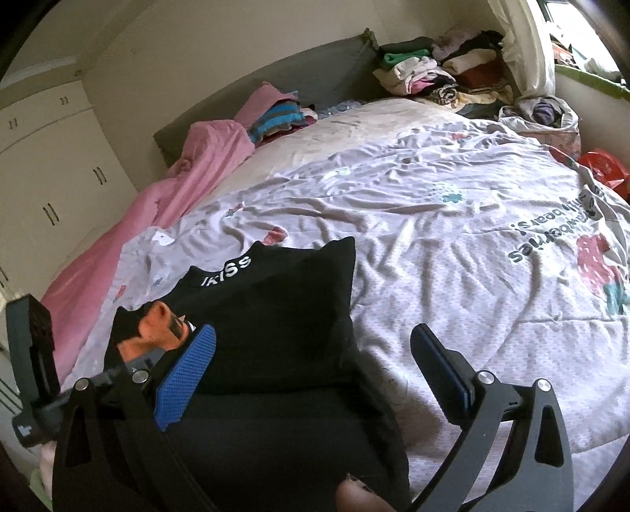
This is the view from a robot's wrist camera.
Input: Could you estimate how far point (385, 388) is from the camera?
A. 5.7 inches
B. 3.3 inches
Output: A.
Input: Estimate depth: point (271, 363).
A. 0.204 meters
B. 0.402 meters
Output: A.
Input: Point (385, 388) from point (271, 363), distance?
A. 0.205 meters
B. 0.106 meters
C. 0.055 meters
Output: B.
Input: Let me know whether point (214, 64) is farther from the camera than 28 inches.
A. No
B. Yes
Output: B.
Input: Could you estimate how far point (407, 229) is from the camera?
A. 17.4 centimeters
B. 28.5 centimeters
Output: B.
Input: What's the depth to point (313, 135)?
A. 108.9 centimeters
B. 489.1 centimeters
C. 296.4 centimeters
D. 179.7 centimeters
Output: A.
